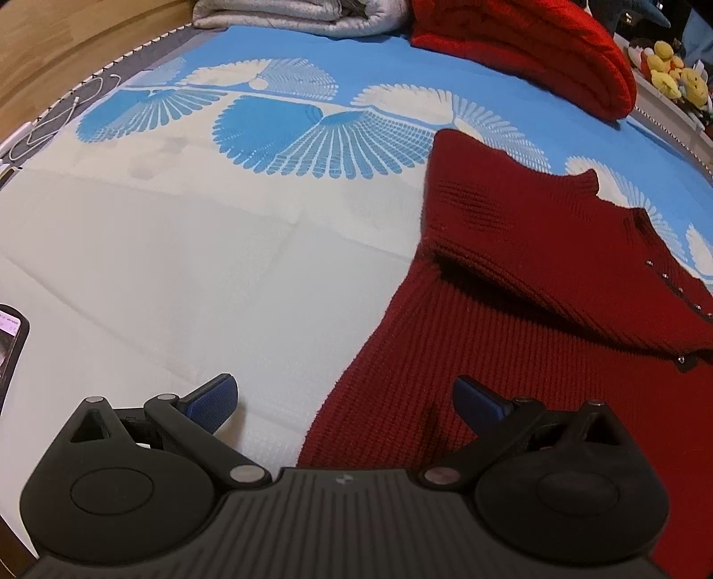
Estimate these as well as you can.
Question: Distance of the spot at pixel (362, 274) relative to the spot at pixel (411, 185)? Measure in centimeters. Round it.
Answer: 12

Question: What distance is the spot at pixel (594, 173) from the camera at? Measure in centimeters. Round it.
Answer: 31

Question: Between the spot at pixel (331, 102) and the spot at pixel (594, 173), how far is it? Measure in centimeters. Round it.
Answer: 36

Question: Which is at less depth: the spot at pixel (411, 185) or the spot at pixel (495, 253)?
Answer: spot at pixel (495, 253)

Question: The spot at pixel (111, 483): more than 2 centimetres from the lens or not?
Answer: yes

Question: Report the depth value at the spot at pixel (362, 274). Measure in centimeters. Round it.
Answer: 25

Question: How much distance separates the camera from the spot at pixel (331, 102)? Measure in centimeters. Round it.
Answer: 39

